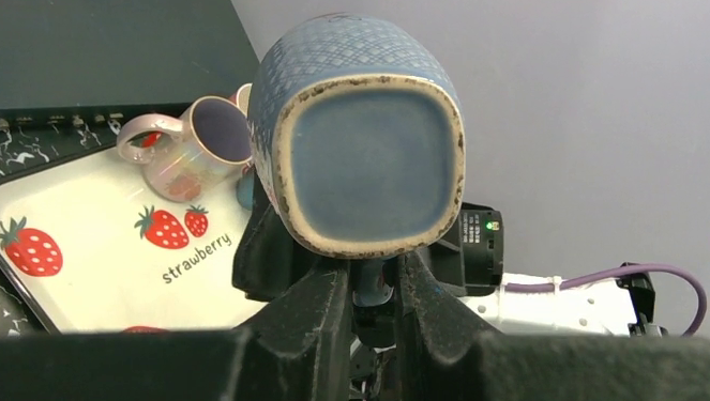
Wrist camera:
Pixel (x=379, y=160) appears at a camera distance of 103 millimeters.
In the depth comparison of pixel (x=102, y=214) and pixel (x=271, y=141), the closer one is pixel (x=271, y=141).
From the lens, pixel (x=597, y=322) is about 372 millimeters away.
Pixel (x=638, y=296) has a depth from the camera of 394 millimeters.
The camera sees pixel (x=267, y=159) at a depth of 108 millimeters.
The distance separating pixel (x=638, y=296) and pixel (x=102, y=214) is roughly 536 millimeters.
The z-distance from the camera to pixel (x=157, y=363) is 33 millimeters.
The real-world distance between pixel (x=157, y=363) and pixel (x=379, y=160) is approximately 75 millimeters.
